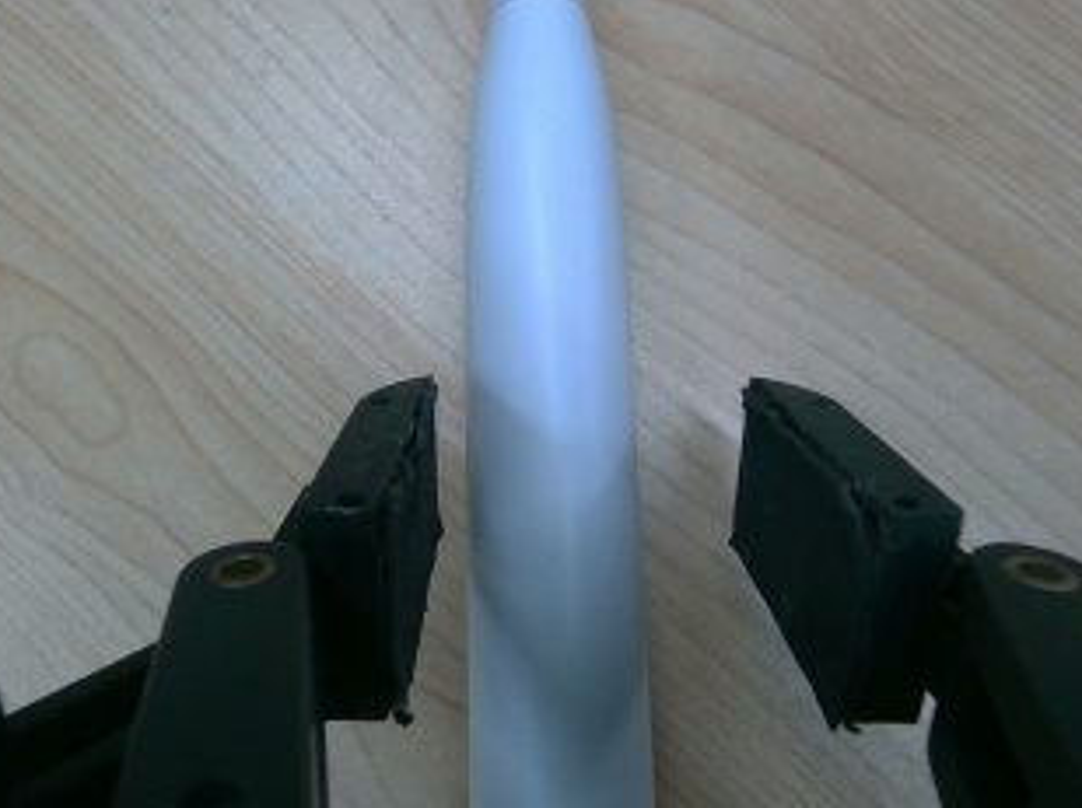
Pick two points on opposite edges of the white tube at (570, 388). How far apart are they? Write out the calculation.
Real size: about 2.1 cm
Opposite edges: (470, 388), (632, 388)
Size in the image = 632 - 470 = 162 px
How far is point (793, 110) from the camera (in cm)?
13.2
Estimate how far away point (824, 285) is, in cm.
12.7
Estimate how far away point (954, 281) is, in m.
0.126
